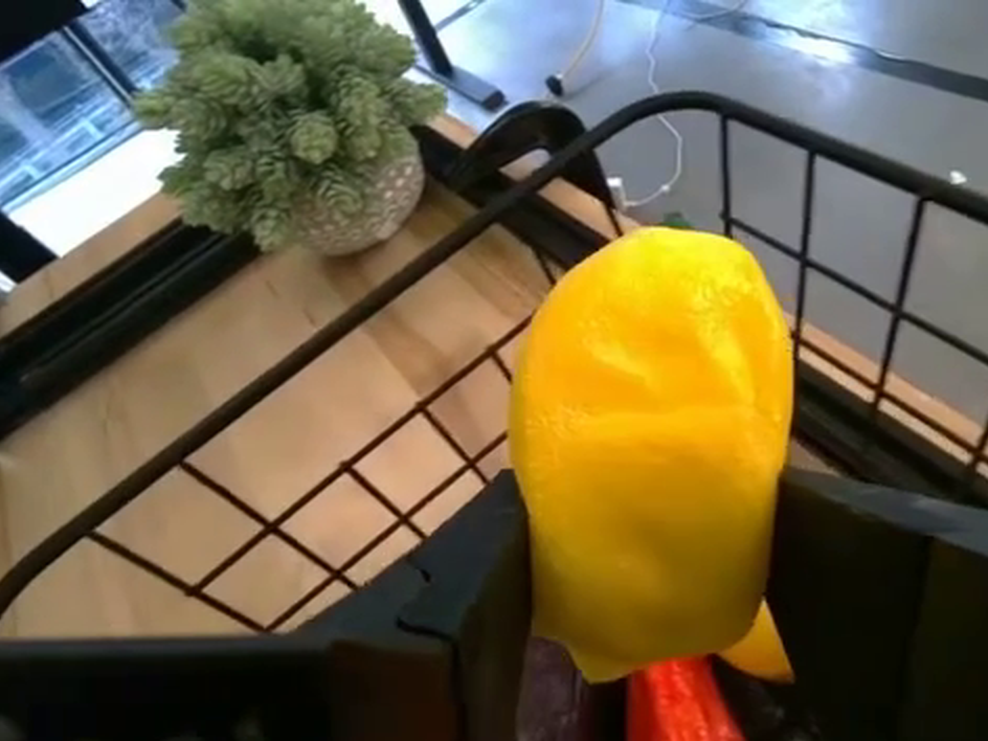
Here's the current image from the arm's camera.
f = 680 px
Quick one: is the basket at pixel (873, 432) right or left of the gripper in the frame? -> right
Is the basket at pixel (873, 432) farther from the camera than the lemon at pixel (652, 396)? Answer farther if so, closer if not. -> farther
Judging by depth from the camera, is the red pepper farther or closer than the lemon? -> farther
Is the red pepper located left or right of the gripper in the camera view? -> right
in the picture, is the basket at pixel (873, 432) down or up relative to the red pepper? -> up
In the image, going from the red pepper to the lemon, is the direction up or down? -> up
